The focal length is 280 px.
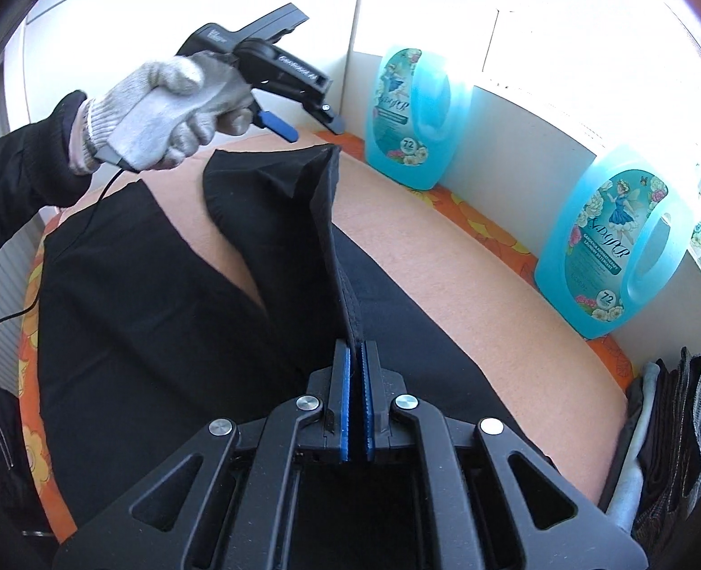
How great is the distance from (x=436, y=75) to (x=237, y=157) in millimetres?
314

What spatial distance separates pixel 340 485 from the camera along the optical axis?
12.0 cm

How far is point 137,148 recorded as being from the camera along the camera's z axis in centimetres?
14.0

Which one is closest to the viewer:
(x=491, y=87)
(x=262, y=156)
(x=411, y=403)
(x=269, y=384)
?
(x=411, y=403)

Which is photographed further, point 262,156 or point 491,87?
point 262,156

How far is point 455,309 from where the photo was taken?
253mm

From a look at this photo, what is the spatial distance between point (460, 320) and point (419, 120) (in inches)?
10.75

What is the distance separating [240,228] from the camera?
0.260m

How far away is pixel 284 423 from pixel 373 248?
242 millimetres

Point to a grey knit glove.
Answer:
(131, 94)

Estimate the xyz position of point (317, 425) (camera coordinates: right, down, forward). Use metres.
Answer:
(-0.009, 0.039, 0.070)

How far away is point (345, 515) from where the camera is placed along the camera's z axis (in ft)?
0.360

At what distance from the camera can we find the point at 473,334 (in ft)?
0.772

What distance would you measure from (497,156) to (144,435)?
48.5 cm

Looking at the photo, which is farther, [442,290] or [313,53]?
[313,53]

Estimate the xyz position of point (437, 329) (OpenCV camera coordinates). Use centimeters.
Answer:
(6.7, 3.4, 20.5)

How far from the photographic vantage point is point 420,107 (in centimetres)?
31.5

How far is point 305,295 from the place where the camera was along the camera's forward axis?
0.199 metres
